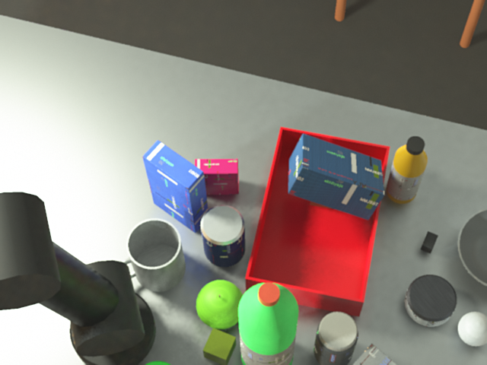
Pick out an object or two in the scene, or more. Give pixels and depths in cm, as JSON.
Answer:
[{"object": "jar", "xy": [335, 339], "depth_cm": 142.4}, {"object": "bottle", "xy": [268, 325], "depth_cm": 129.1}]

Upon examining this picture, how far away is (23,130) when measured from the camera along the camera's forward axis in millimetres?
1741

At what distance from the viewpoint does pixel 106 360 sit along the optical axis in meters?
1.50

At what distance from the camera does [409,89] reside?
2630mm

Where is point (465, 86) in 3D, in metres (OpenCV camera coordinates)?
(0.642, -0.279, 2.631)

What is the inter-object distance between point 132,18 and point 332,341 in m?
1.60

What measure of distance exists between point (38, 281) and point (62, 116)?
671 millimetres

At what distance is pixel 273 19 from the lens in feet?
9.02

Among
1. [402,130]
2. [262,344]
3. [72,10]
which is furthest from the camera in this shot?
[72,10]

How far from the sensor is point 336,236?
5.342 ft

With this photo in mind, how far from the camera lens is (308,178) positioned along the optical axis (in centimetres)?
151.2

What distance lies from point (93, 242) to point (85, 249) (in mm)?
20

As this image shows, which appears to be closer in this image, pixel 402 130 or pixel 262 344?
pixel 262 344

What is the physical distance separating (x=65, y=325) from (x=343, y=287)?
1.592 ft

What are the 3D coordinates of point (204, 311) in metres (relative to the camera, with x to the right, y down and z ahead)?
(-0.065, 0.214, 1.507)

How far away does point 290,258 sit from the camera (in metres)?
1.61

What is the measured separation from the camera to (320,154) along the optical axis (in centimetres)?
154.4

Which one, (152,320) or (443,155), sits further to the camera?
(443,155)
